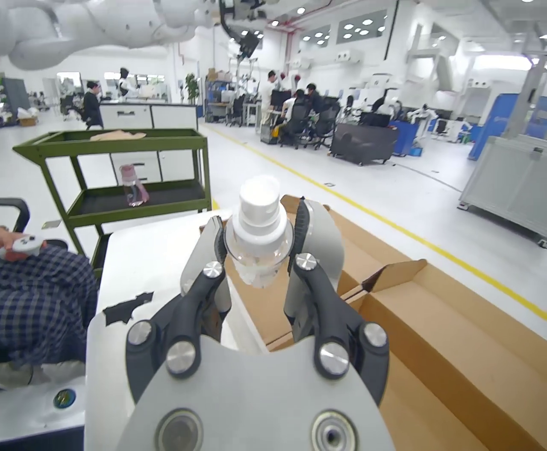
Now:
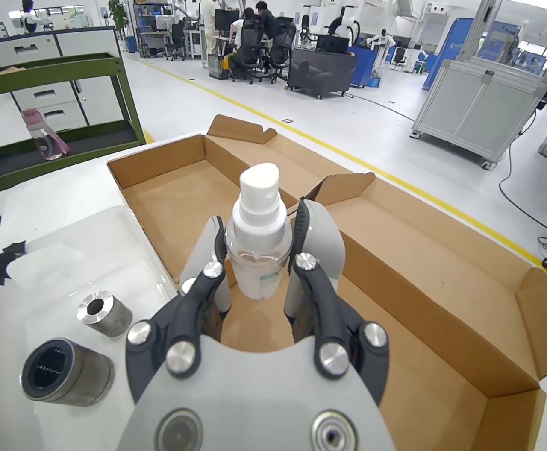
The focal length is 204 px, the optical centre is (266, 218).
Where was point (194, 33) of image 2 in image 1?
[251, 106]
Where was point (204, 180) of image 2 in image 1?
hidden
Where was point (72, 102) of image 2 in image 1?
[154, 158]
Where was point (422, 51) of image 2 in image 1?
[465, 123]
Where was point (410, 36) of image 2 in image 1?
[452, 109]
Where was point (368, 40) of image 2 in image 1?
[409, 113]
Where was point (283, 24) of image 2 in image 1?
[329, 103]
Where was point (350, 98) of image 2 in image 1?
[392, 166]
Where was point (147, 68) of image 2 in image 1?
[210, 132]
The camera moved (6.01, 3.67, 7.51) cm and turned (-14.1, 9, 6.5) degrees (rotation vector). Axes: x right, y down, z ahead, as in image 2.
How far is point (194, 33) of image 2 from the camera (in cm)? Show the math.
In image 1: (251, 106)
Lens distortion: too large to triangulate
Depth by eye ≈ 393.7 cm
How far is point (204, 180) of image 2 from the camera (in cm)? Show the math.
In image 1: hidden, so can't triangulate
Depth by eye ≈ 45.2 cm
